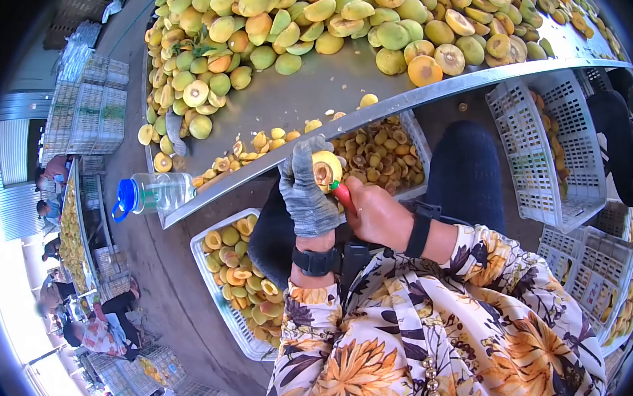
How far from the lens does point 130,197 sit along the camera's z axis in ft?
1.092

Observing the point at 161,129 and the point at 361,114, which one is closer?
the point at 361,114

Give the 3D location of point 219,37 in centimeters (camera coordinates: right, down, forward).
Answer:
(-20.1, -33.2, 34.2)

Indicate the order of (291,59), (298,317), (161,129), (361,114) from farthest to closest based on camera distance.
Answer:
(161,129), (291,59), (361,114), (298,317)

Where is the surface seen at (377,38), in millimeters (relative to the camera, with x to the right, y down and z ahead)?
(109, -300, 330)

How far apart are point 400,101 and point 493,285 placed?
0.991 feet

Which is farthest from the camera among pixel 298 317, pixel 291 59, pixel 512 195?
pixel 512 195

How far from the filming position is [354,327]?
0.802 feet

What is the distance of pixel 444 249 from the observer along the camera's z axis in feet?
0.762

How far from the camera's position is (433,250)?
237 millimetres

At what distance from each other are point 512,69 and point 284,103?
0.489 meters

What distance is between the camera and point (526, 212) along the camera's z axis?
56.4cm

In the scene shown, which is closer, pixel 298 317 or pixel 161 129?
pixel 298 317

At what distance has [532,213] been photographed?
0.512 m

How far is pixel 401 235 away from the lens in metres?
0.250

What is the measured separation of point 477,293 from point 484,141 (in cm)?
27.0

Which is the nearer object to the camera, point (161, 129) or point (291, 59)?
point (291, 59)

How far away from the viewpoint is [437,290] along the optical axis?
216 mm

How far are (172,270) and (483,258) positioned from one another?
1.488 m

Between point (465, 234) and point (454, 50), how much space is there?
0.334 meters

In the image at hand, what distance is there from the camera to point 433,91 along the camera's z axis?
0.302 m

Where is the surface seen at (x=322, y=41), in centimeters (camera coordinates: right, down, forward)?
(1.0, -32.3, 38.1)

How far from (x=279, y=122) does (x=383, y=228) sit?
30.7 cm
